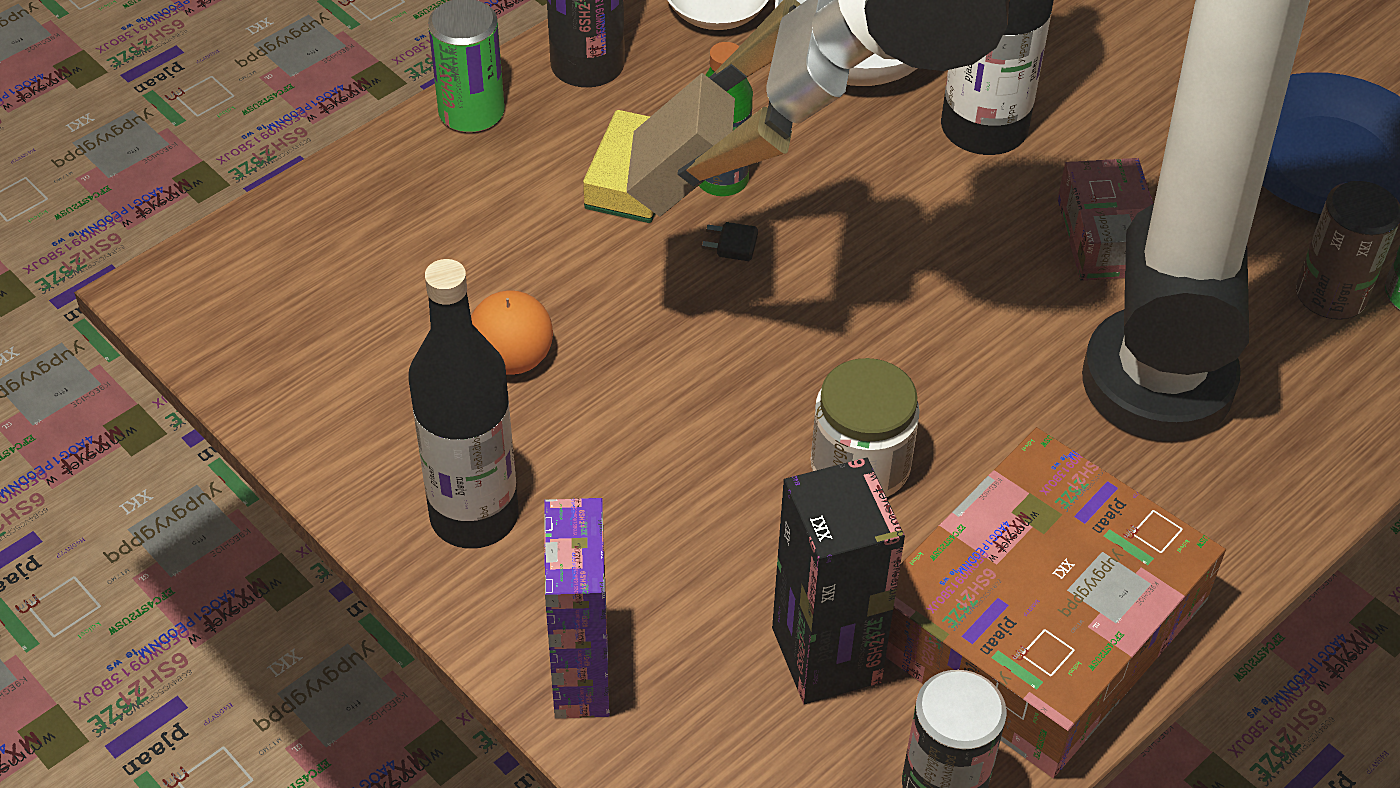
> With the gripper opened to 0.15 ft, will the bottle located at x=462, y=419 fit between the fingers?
no
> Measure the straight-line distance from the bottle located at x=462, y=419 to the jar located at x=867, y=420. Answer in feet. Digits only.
1.1
